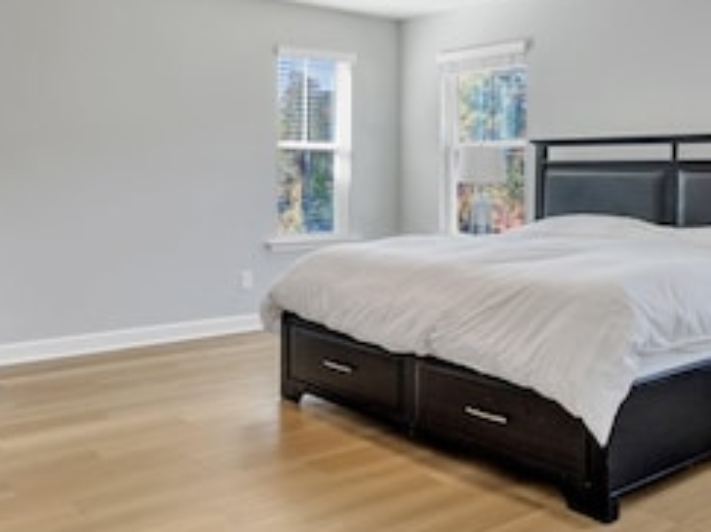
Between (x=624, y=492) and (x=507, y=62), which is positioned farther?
(x=507, y=62)

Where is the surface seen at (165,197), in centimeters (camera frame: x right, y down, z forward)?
(-130, -50, 582)

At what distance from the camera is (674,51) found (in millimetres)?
4983

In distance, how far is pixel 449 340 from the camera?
3.42 m

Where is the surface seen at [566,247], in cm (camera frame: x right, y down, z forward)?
(108, -11, 426)

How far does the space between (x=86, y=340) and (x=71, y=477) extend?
87.6 inches

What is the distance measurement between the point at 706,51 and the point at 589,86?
2.86ft

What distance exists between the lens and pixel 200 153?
234 inches

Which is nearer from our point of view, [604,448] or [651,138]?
[604,448]

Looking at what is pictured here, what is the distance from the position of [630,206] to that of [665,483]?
7.22ft

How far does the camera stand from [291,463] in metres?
3.56

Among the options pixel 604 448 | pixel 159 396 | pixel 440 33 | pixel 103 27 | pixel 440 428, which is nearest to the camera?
pixel 604 448

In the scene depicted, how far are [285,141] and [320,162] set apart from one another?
402mm

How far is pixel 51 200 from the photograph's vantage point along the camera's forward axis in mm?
5325

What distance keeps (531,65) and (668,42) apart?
1.12m

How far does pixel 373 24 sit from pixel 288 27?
2.81 feet

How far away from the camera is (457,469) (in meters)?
3.49

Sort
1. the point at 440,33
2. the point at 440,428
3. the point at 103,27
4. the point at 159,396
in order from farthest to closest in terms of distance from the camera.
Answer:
the point at 440,33, the point at 103,27, the point at 159,396, the point at 440,428

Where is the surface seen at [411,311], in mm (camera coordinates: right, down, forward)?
(242, 174, 3600)

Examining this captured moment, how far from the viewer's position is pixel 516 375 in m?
3.15

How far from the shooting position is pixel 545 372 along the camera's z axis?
3.03 meters

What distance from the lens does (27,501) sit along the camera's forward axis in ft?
10.5
